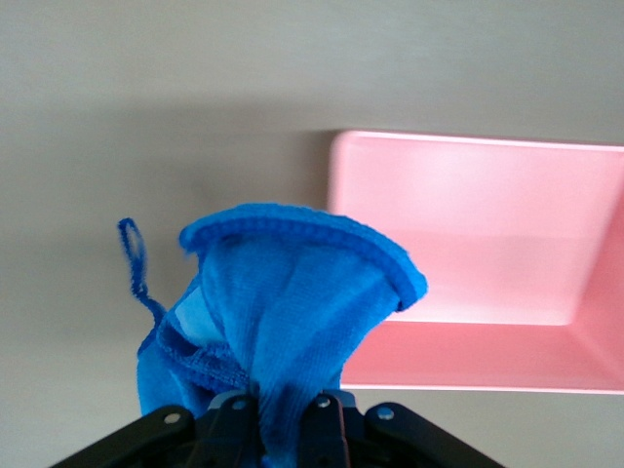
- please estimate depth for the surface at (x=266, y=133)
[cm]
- Approximately 36.6 cm
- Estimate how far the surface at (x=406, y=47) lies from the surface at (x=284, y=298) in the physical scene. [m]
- Approximately 0.288 m
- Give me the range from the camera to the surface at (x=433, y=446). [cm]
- Approximately 9.4 cm
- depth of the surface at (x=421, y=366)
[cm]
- Approximately 39.2 cm
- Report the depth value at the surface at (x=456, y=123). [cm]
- Approximately 36.5 cm
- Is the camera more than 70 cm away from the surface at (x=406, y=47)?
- No
